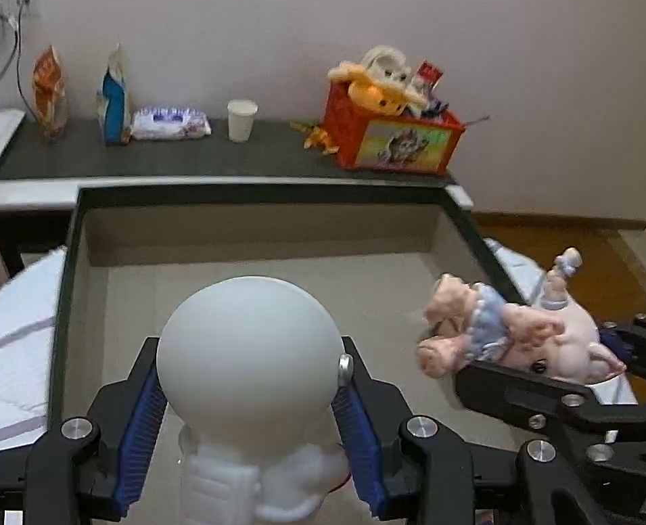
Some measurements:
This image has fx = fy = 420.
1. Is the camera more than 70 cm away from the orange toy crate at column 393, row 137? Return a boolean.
True
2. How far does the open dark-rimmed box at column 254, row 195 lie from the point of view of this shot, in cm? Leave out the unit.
28.1
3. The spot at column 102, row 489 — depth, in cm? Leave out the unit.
6.0
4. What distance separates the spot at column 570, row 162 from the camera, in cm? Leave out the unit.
166.3
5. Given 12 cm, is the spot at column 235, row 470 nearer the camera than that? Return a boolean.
True
